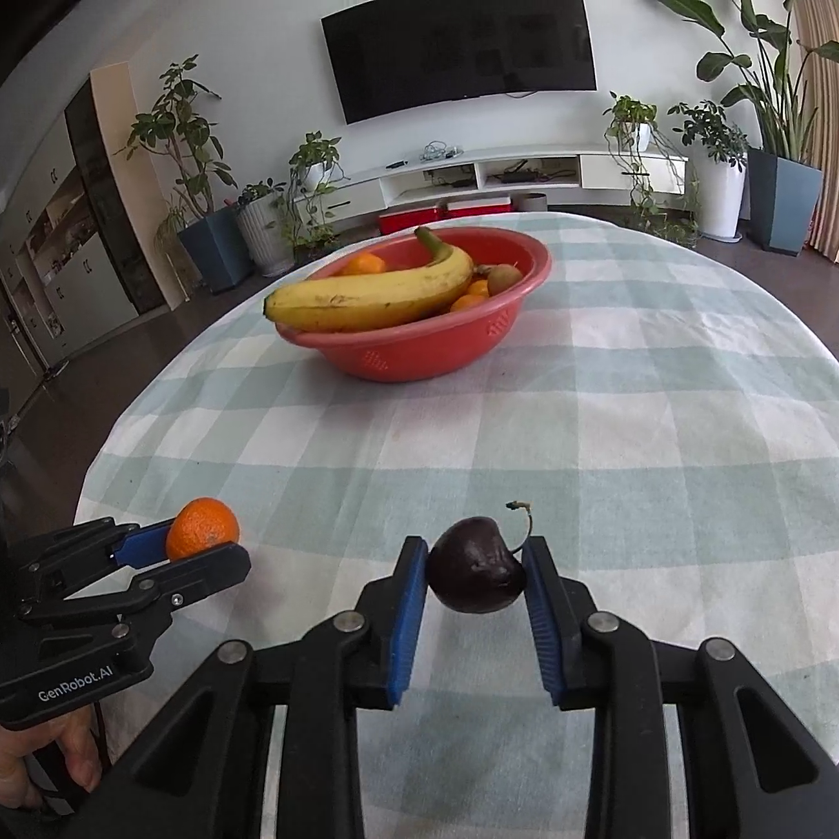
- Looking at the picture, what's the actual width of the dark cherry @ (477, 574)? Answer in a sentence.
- The breadth of the dark cherry @ (477, 574) is about 29 mm.
